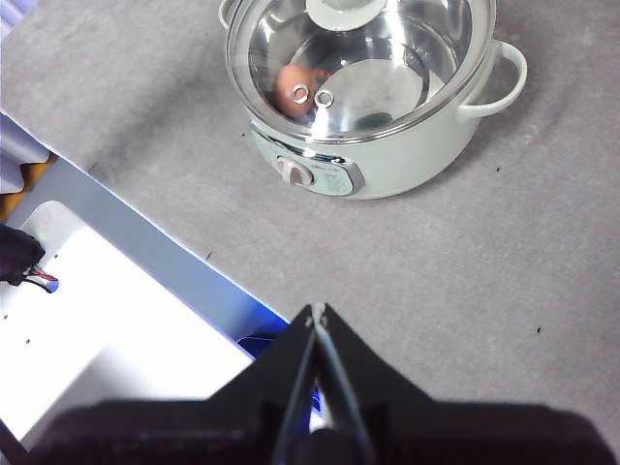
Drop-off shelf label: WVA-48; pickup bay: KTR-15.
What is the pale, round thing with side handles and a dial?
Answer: An electric cooking pot
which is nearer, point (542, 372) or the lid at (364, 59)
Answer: point (542, 372)
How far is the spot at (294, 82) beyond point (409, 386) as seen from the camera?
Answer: 38.3 cm
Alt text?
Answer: Lidded electric pot on a grey surface, seen past a gripper
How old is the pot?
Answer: The photo can't show how old the pot is.
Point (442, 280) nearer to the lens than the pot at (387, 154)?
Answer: no
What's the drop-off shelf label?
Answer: The drop-off shelf label is WVA-48.
